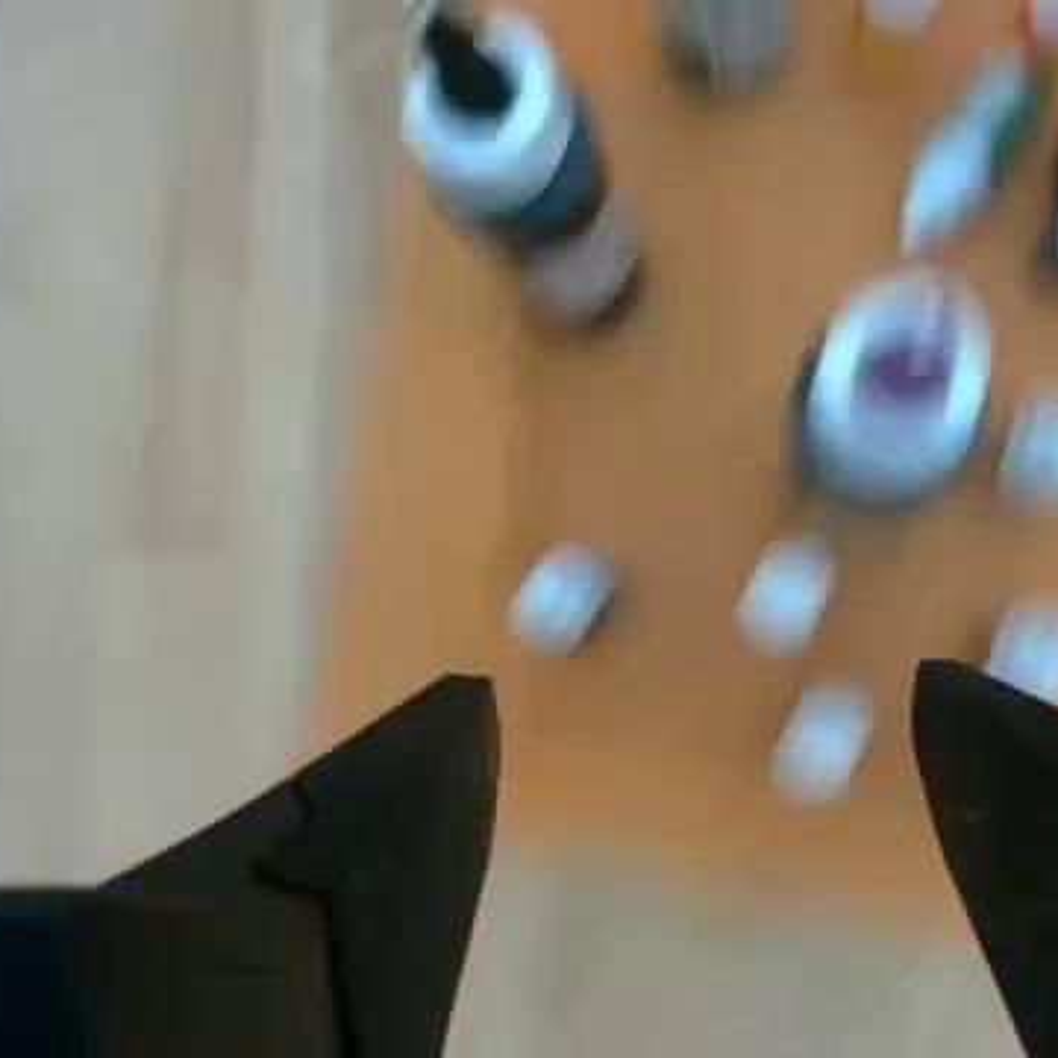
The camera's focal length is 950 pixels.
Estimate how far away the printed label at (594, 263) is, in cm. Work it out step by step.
Physical size ~ 2.7 cm
Endpoints: (542, 305), (634, 232)
Apparent size = sqrt((634 - 542)**2 + (305 - 232)**2) = 117 px
Depth = focal length * physical size / apparent size = 950 * 2.7 / 117 = 21.9 cm
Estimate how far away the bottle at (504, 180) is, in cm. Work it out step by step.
Physical size ~ 3.0 cm
Endpoints: (454, 211), (592, 127)
Apparent size = sqrt((592 - 454)**2 + (211 - 127)**2) = 162 px
Depth = focal length * physical size / apparent size = 950 * 3.0 / 162 = 17.6 cm
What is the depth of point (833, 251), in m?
0.24
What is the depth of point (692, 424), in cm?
24.7
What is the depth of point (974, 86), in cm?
24.2
